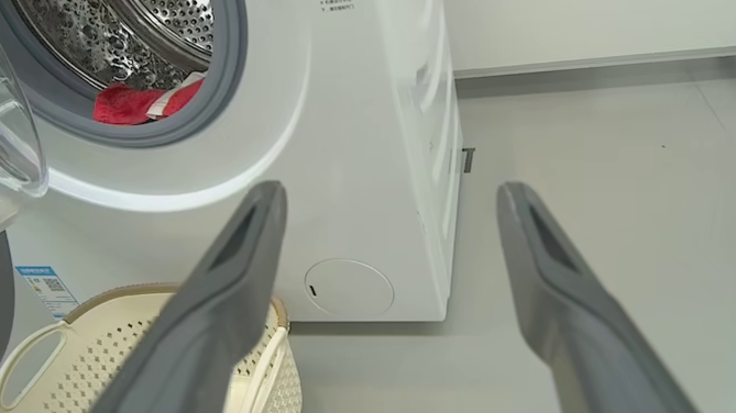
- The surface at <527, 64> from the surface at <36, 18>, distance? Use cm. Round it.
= 78
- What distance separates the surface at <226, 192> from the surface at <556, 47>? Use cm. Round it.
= 68
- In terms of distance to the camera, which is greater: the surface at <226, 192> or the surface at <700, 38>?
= surface at <700, 38>
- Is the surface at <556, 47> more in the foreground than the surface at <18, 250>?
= No.
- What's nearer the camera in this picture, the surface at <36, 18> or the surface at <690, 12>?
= surface at <36, 18>
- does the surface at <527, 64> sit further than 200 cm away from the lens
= No.
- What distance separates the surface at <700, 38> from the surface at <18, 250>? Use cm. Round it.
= 107
